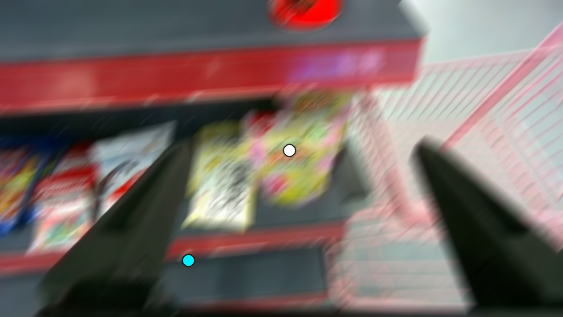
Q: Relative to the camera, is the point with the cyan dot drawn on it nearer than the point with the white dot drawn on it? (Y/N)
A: N
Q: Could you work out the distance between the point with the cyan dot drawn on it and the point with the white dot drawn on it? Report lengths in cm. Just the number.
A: 60.6
